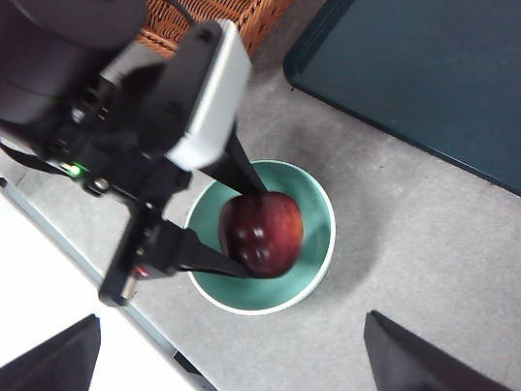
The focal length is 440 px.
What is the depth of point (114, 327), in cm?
40.1
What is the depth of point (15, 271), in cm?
46.6
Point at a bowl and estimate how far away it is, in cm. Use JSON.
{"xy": [312, 205], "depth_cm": 33.3}
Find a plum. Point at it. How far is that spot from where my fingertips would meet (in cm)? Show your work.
Where the fingertips would meet: at (236, 327), depth: about 12.3 cm
Plum: at (261, 234), depth: about 28.0 cm
Forward = object depth - fingertip depth = 28.0 - 12.3 = 15.7 cm
Right of the fingertips: about 1.7 cm
Down from the fingertips: about -2.2 cm
Total distance = sqrt(forward^2 + right^2 + down^2) = sqrt(15.7^2 + 1.7^2 + (-2.2)^2) = 15.9 cm
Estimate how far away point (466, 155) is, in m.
0.336
